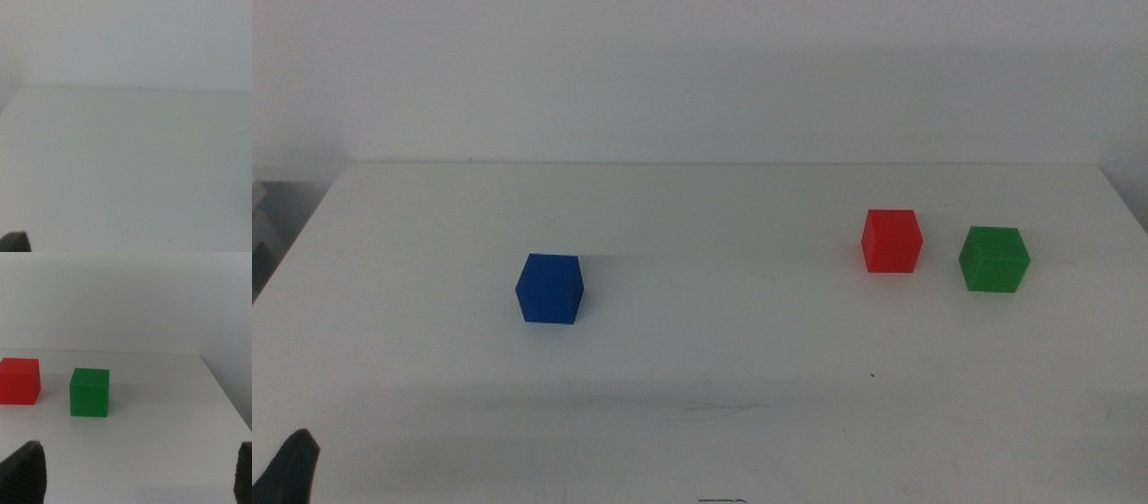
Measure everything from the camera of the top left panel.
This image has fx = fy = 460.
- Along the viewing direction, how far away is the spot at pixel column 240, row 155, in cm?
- 47.6 cm
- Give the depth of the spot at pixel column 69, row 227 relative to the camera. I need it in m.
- 0.383 m
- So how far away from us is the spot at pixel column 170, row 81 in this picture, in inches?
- 24.4 in
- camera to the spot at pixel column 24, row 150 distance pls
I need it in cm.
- 49.8 cm
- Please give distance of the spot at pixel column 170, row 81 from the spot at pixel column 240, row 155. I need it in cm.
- 18.1 cm
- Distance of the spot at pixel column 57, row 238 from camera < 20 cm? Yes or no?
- no
